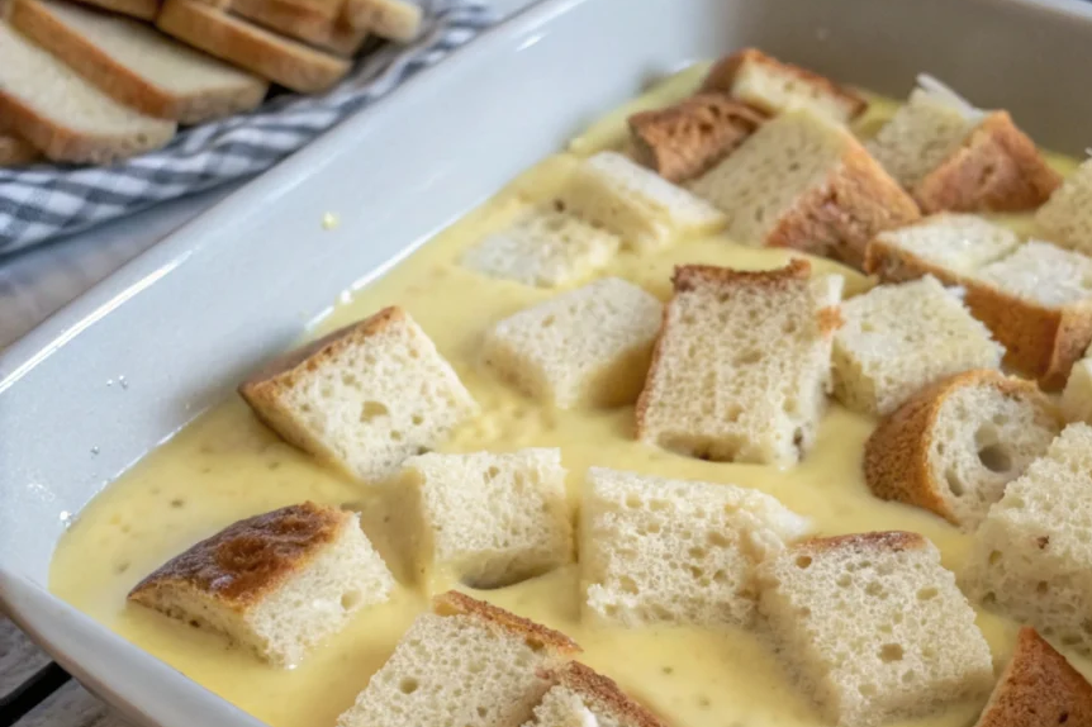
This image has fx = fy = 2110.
**How long is the bread corner piece at pixel (274, 580) from one end to the other? Roughly is fine.**
close to 0.04 m

**Is the bread corner piece at pixel (274, 580)'s width bigger than 0.012 m? Reply YES or NO.**
YES

